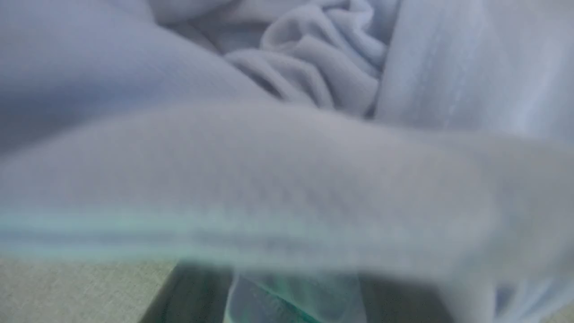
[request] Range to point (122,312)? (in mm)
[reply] About 103 mm.
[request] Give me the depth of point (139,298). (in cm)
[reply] 10.0 cm from the camera.
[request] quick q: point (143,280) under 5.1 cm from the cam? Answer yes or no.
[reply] no
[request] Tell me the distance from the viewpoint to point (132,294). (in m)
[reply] Its depth is about 0.101 m.
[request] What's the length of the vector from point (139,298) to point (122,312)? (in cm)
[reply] Estimated: 1.5 cm.
